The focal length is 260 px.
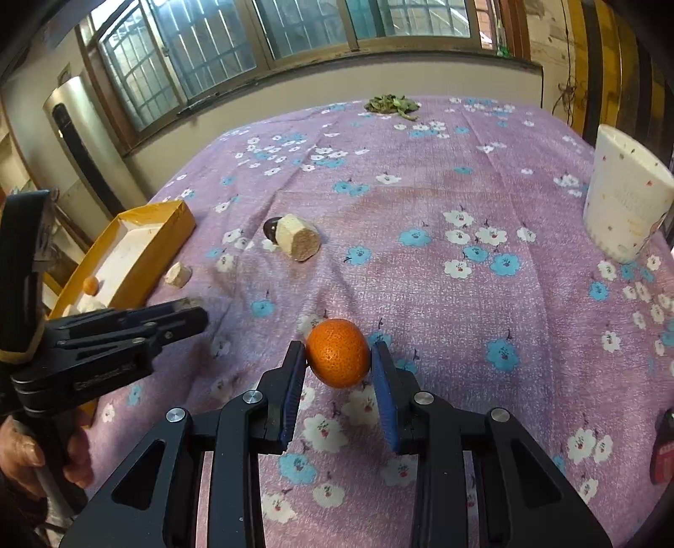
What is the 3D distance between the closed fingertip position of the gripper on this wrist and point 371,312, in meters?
0.049

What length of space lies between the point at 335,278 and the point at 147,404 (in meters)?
0.193

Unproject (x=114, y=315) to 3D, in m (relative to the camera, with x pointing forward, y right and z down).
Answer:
(0.140, -0.164, 0.025)

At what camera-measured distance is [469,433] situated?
6.1 centimetres

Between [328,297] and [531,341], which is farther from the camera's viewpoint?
[328,297]

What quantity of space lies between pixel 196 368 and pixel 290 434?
13.7 cm

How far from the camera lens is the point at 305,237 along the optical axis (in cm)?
20.0

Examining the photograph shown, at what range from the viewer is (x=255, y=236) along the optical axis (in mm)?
244

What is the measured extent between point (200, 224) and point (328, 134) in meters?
0.260

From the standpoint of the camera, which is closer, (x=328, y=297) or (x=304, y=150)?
(x=328, y=297)

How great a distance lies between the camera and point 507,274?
0.520ft

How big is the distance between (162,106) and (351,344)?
218.9 centimetres

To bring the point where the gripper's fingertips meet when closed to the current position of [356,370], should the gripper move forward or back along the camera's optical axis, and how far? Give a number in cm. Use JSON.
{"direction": "back", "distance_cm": 2.3}

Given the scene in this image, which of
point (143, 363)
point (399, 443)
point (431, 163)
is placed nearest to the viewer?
point (399, 443)

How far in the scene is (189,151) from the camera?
4.407ft

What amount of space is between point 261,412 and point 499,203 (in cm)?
25.3

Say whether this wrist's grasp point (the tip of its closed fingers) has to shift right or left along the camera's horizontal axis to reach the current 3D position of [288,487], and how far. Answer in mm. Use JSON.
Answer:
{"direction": "left", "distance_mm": 27}

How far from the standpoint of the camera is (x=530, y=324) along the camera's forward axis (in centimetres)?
13.1

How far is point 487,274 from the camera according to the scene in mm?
164

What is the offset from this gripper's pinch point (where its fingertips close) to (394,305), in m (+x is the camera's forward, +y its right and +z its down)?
(0.039, 0.038, -0.021)

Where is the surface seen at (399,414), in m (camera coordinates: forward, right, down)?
(0.071, 0.020, 0.041)

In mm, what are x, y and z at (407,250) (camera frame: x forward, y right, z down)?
(193, 56, -24)

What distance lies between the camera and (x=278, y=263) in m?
0.219

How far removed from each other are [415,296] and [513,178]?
0.202 metres

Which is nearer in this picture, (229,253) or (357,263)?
(357,263)

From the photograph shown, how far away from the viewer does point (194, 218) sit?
0.327 meters

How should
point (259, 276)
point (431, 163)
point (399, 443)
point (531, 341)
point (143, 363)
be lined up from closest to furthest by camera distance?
point (399, 443)
point (143, 363)
point (531, 341)
point (259, 276)
point (431, 163)
